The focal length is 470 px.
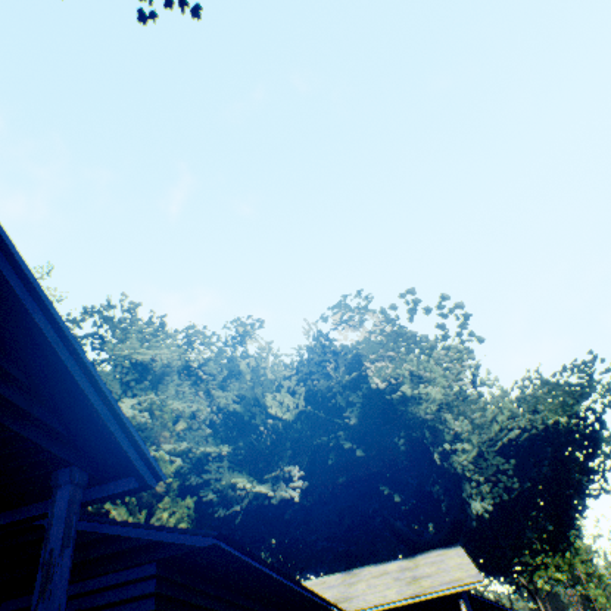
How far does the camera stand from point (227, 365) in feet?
90.1

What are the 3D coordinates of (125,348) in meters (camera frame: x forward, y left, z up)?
(27.02, 10.21, -2.57)

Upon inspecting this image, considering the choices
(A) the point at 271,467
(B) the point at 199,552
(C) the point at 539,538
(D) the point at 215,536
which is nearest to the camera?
(D) the point at 215,536

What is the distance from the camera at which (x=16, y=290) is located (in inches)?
155

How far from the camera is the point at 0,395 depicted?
4.10 m

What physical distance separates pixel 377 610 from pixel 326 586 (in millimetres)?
4617

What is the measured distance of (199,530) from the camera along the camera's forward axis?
690 cm

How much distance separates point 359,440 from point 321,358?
4.77 metres

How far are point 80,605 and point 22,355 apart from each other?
5250mm

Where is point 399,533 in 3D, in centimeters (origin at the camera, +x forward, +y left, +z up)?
(2379, -490, -1190)

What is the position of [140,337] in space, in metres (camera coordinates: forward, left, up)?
(26.84, 9.30, -1.97)

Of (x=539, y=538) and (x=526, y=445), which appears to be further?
(x=539, y=538)

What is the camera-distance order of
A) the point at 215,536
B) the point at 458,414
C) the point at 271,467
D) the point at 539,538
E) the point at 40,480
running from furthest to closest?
the point at 539,538 → the point at 271,467 → the point at 458,414 → the point at 215,536 → the point at 40,480

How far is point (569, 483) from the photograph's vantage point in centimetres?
2328

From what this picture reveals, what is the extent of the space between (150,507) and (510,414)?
19.2m

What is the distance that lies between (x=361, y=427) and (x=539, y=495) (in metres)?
10.3

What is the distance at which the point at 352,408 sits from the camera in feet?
74.9

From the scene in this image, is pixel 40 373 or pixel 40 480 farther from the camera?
pixel 40 480

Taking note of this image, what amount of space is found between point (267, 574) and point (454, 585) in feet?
27.2

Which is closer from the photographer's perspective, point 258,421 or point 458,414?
point 458,414

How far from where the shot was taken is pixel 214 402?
106 ft

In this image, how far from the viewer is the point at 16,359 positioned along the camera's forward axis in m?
4.36

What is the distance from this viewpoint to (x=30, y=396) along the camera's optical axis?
4.44 metres
